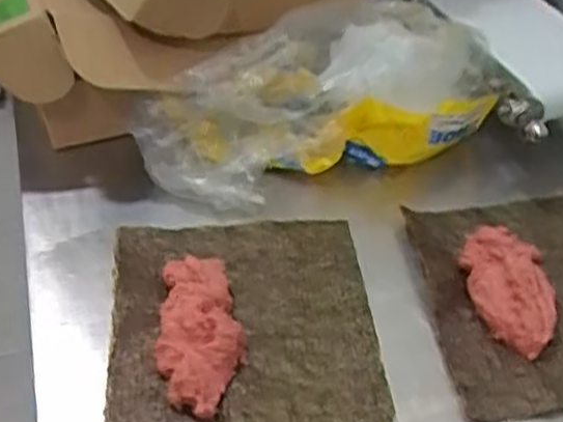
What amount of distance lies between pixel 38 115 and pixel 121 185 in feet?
0.281

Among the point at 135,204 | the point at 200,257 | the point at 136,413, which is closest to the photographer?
the point at 136,413

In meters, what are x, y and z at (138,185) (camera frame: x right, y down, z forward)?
(-0.118, -0.021, 0.653)

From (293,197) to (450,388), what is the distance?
0.688ft

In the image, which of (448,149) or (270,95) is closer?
(270,95)

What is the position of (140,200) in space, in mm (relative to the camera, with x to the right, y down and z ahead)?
(-116, -8, 653)

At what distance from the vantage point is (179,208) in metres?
0.636

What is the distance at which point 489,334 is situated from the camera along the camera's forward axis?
0.556 meters

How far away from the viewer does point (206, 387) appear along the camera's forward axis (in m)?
0.500

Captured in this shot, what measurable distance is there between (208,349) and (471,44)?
0.357 m

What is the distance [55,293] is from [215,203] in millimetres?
138

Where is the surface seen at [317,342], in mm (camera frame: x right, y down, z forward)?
(25, 91, 547)

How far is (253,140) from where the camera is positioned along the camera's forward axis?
634 mm

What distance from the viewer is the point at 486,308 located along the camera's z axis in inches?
21.99

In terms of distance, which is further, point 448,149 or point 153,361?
point 448,149

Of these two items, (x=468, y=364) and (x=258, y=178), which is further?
(x=258, y=178)

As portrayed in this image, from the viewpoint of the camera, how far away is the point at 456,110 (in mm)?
648

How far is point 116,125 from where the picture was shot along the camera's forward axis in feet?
2.178

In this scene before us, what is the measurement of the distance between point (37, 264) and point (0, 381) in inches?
37.26

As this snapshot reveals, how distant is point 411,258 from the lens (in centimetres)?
60.9

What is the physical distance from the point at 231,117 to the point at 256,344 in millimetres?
190

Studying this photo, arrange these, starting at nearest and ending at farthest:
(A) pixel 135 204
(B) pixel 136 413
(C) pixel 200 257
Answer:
(B) pixel 136 413
(C) pixel 200 257
(A) pixel 135 204

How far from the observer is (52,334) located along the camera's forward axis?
1.799 feet
